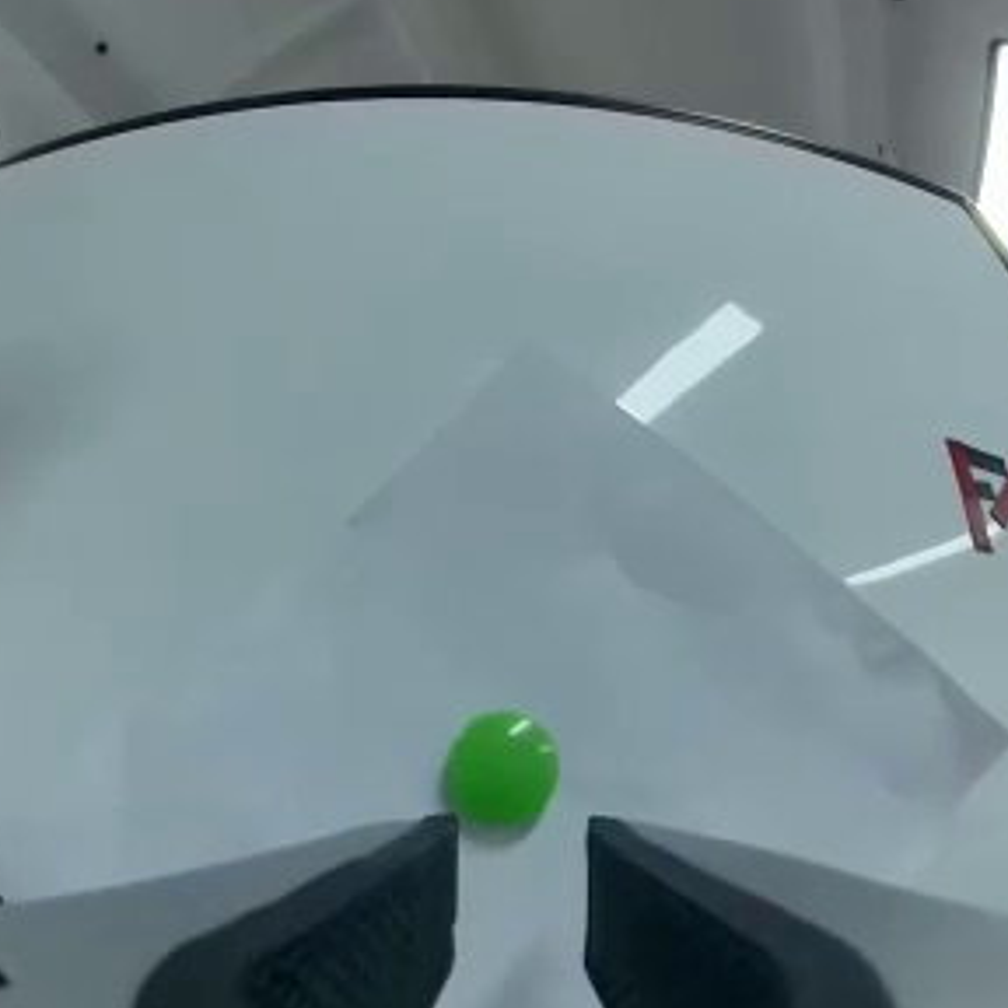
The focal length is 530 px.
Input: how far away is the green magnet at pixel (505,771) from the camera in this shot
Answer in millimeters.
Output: 137 mm
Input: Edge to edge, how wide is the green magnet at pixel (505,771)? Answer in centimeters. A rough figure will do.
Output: 3 cm
